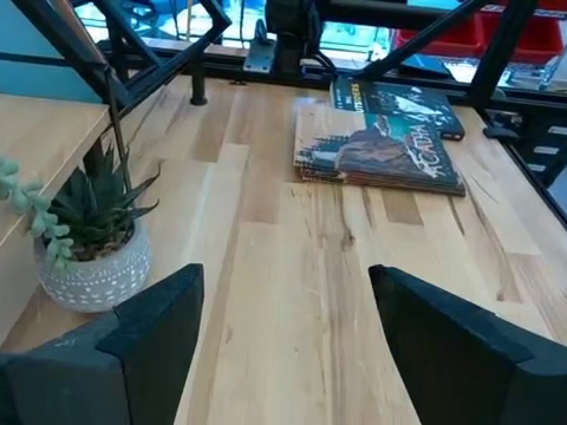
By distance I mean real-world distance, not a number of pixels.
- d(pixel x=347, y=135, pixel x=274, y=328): 35 cm
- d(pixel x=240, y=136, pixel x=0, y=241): 43 cm
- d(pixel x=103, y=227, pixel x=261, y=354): 17 cm
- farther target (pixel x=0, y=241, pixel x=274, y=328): Pixel x=274, y=328
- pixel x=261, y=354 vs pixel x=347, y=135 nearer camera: Pixel x=261, y=354
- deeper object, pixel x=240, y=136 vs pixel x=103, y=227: Pixel x=240, y=136
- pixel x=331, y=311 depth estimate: 37 cm
